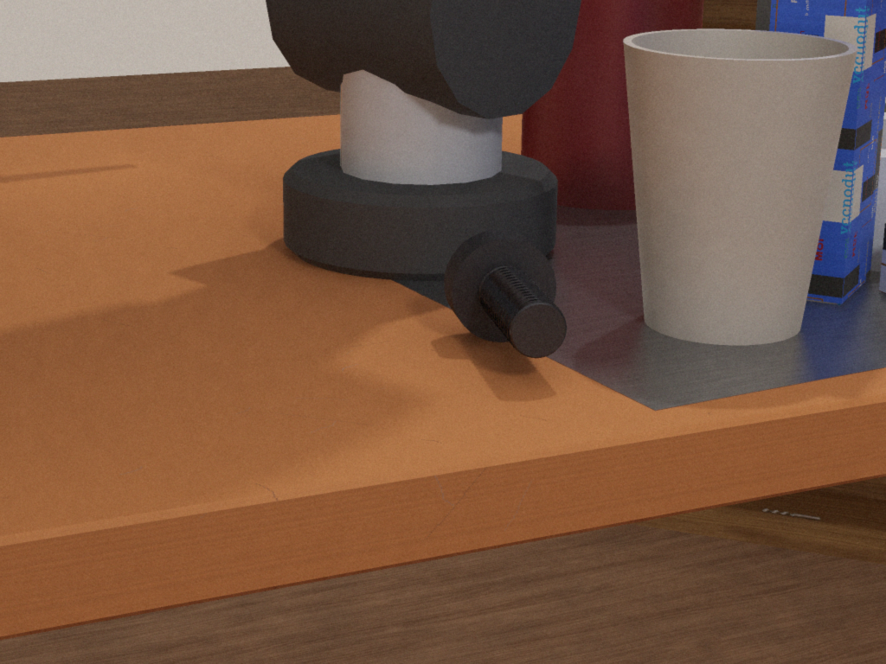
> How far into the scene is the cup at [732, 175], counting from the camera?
61.7 centimetres
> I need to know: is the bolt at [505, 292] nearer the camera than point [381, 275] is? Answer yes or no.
yes
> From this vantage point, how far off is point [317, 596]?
188.6 centimetres
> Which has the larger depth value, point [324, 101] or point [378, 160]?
point [324, 101]
